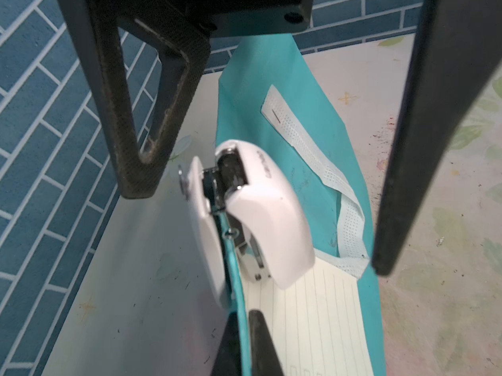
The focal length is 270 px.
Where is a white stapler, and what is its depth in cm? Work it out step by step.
Location: (244, 190)
Edges: (194, 234), (298, 201)
Apparent size = √((298 − 194)² + (234 − 201)²) = 109 px
Physical size ≈ 3.6 cm
Distance from the camera = focal length × physical size ÷ apparent size = 270 × 3.6 ÷ 109 = 8.9 cm
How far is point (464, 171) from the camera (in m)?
0.303
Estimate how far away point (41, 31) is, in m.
0.387
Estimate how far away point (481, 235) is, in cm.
26.9
